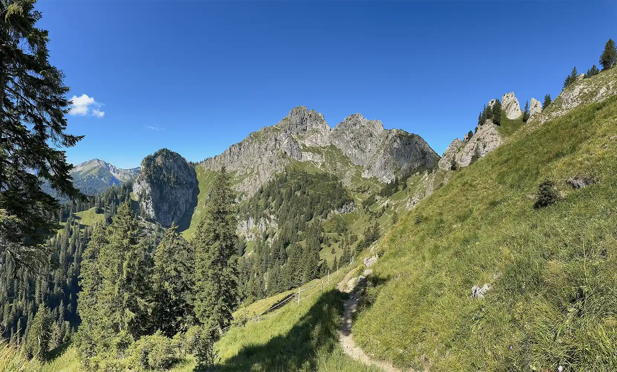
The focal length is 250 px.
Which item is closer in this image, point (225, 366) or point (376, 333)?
point (376, 333)

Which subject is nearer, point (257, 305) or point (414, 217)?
point (414, 217)

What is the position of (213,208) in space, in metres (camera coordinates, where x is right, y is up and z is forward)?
(-9.48, -2.20, 24.47)

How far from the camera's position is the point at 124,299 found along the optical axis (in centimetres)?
2342

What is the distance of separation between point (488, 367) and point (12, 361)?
12314 millimetres

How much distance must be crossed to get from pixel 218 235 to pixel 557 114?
47.9 metres

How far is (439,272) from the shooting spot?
1028cm

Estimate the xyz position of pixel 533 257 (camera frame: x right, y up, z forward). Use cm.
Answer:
(653, -206, 713)

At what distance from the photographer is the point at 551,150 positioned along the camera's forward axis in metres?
14.2

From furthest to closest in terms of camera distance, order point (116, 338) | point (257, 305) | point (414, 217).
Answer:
point (257, 305) → point (414, 217) → point (116, 338)

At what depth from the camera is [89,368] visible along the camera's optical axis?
1286 centimetres

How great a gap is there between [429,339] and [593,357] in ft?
14.6

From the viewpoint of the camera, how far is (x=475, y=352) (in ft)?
19.3

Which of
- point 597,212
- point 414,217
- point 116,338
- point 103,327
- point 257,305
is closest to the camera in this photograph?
point 597,212

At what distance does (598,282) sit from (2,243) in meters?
17.6

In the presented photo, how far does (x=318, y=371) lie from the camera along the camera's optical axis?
25.7ft

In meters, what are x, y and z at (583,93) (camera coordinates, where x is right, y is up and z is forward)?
(45.06, 15.14, 40.34)

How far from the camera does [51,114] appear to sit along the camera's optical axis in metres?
10.2

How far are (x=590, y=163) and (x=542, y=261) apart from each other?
7675 millimetres

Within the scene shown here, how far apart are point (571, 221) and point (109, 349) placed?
97.4ft

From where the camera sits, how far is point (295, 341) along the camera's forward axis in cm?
1162

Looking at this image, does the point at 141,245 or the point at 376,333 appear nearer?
the point at 376,333

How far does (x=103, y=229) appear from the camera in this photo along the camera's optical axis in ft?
100
